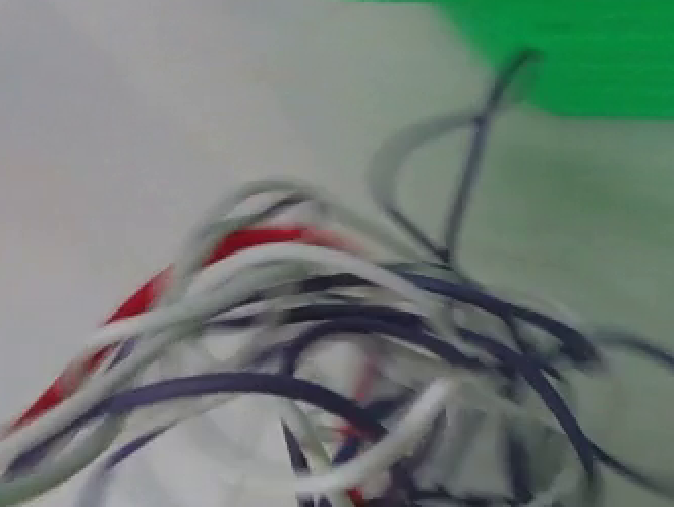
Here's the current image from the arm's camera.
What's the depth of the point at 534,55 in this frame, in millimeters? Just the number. 173
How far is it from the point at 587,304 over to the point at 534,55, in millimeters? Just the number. 59
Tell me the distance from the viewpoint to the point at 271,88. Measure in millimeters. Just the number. 268
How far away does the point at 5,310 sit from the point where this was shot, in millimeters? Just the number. 276
